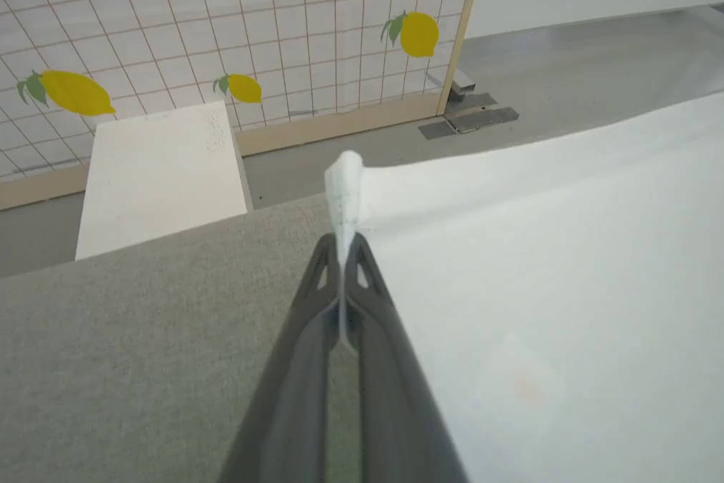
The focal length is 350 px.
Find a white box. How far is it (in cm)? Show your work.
Location: (160, 171)
Edges: (86, 193), (239, 150)
Span in pixels = sqrt((239 - 86)^2 + (193 - 150)^2) = 159 px
True span ≈ 23.1 cm
Depth = focal length * true span / span in pixels = 350 * 23.1 / 159 = 50.8 cm
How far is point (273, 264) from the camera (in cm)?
17.8
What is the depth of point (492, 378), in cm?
14.6
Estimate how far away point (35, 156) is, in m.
0.602
